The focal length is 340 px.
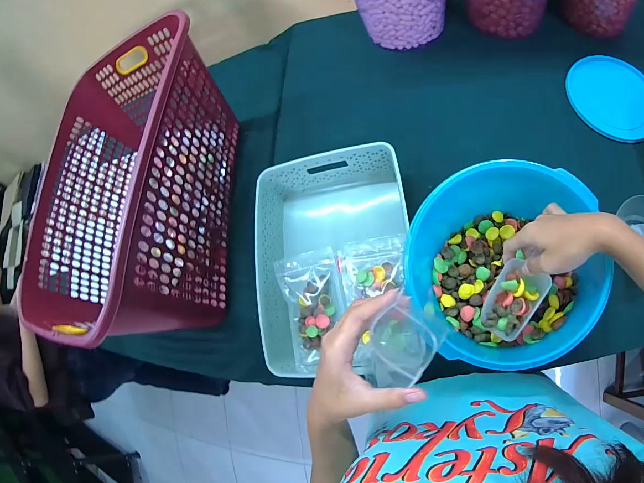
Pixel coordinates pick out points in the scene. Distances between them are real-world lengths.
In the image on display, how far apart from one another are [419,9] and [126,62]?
2.220ft

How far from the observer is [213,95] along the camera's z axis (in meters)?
0.60

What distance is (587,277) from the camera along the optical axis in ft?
0.98

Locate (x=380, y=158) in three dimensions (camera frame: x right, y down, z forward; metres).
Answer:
(0.088, -0.127, 0.502)

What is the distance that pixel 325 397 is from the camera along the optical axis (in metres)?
0.26

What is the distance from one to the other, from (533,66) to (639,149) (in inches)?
10.15

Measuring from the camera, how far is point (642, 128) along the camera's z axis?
1.173 ft

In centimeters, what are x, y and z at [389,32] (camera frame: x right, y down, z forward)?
(11.0, -40.1, 55.8)

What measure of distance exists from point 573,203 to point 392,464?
30.0 centimetres

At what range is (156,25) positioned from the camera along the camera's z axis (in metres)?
0.51

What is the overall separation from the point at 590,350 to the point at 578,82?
0.46 metres

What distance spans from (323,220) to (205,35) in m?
0.62

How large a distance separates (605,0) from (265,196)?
72.7 cm

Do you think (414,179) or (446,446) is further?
(414,179)

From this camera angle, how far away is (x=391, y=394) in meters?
0.23

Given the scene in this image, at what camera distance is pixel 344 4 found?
26.75 inches

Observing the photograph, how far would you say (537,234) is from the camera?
262mm

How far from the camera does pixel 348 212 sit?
1.777ft

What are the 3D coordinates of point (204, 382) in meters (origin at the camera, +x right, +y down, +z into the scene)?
(-0.528, 0.589, 1.302)

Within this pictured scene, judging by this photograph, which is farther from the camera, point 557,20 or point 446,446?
point 557,20
